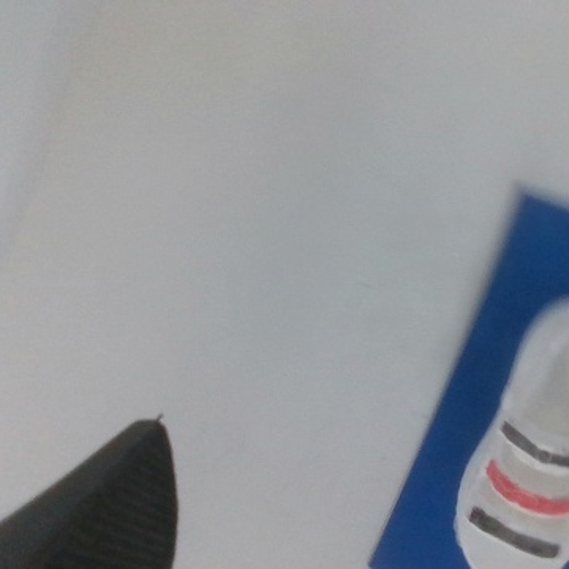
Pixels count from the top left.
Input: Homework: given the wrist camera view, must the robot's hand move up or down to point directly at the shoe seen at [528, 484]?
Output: down
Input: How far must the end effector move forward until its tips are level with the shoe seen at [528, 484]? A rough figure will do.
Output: roughly 17 centimeters
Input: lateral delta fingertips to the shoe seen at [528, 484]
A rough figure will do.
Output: 7 centimeters right
